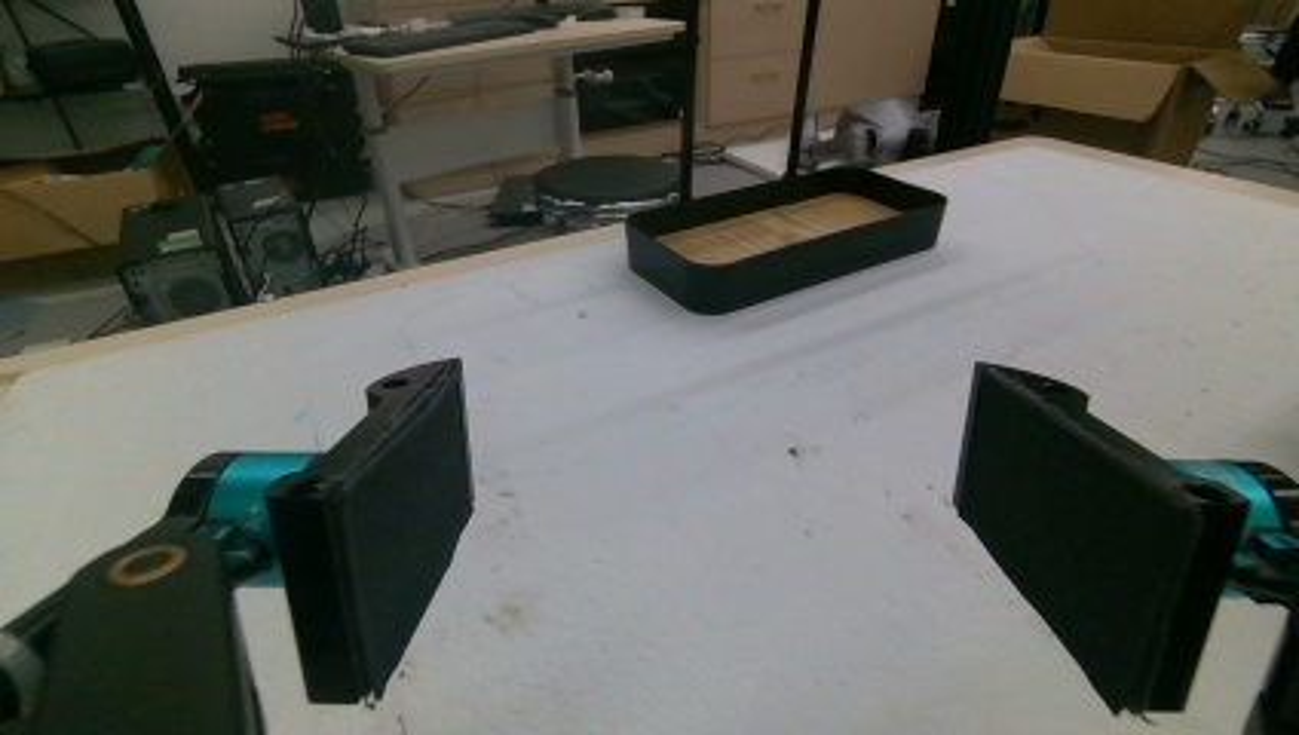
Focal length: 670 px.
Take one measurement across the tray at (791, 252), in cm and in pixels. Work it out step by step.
True size ≈ 21.3 cm
Edge pixels: (637, 273), (945, 201)
Size in the image = √((945 - 637)² + (273 - 201)²) = 316 px
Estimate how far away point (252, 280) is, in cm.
155.4
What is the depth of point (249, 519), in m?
0.07
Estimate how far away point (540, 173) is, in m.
1.36
